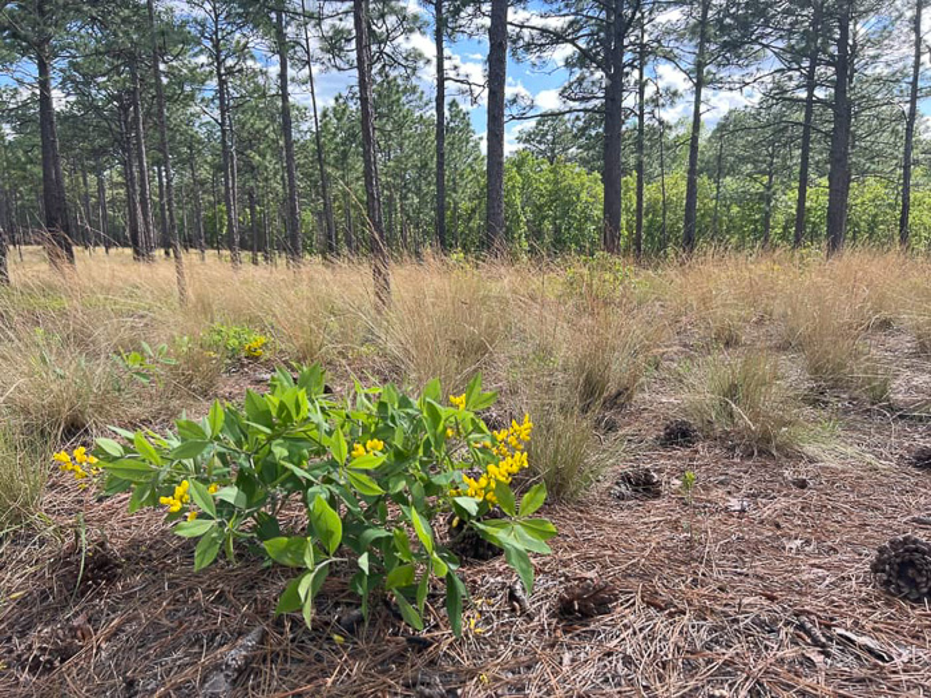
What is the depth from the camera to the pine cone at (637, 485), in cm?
178.8
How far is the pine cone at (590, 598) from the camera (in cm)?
118.7
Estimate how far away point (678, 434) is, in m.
2.209
